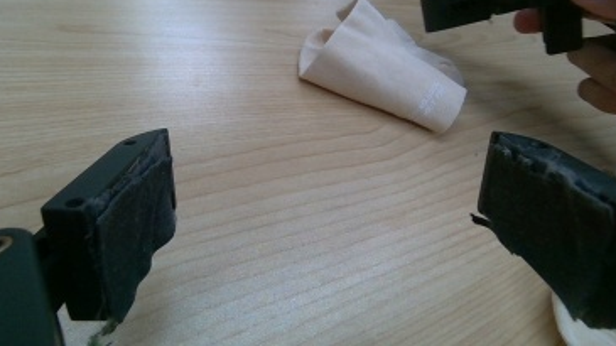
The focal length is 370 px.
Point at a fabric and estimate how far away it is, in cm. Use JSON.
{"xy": [363, 59], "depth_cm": 19.3}
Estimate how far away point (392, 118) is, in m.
0.21
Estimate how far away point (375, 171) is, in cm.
17.2
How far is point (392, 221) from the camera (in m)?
0.15
